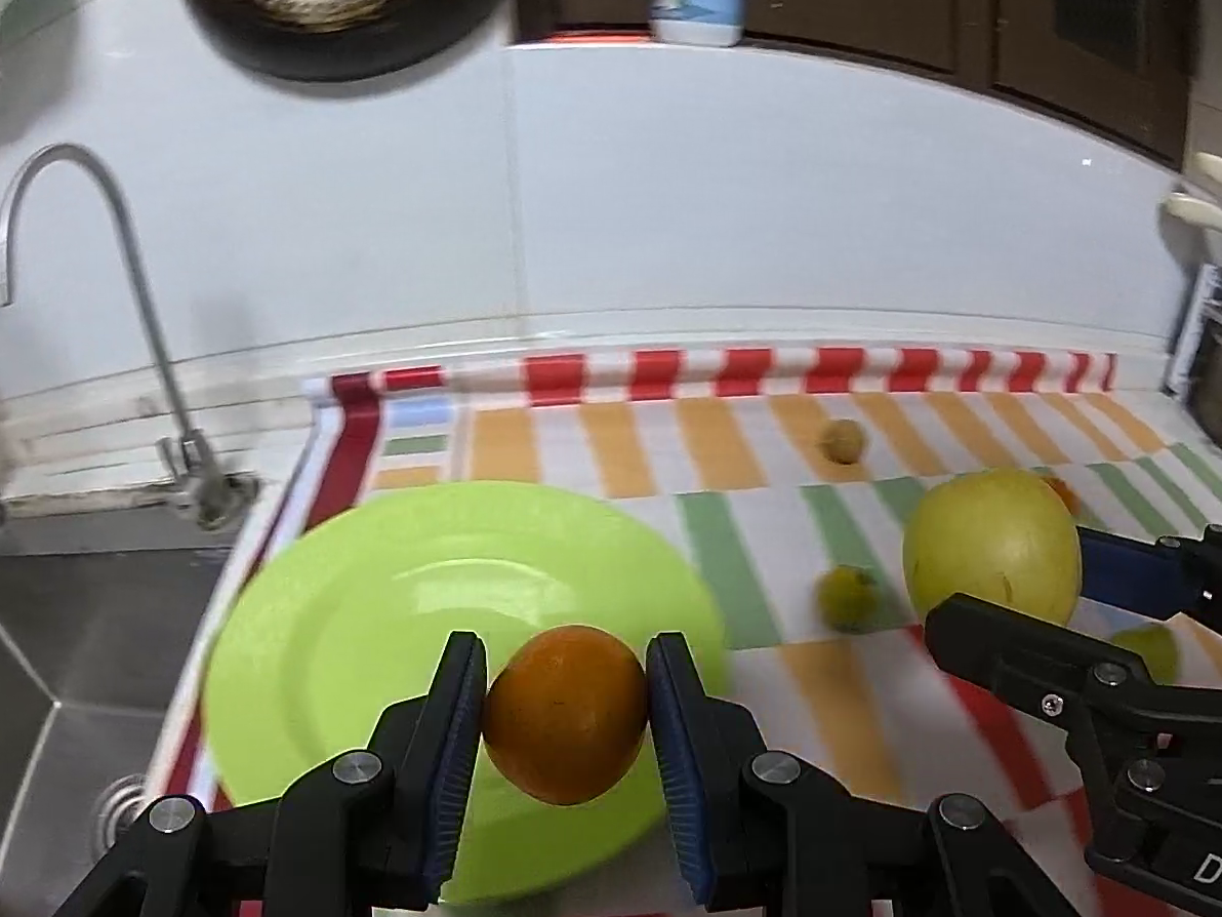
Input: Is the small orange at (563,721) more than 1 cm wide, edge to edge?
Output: yes
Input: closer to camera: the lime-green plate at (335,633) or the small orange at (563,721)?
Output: the small orange
